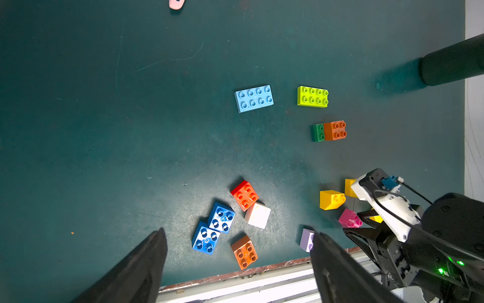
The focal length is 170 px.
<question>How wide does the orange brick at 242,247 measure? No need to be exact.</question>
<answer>3 cm</answer>
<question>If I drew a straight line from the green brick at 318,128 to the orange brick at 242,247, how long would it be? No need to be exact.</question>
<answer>24 cm</answer>
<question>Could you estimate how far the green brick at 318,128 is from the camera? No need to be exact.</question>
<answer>32 cm</answer>
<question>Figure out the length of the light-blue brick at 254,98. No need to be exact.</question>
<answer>6 cm</answer>
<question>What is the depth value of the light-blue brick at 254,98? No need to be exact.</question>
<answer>28 cm</answer>
